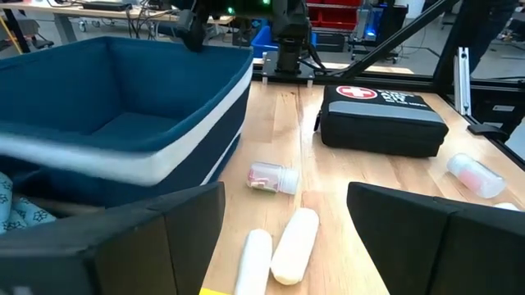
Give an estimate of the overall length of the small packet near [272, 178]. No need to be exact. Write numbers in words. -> six centimetres
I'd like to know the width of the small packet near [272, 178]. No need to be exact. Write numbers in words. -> three centimetres
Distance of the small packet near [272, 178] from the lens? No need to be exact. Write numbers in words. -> thirty-three centimetres
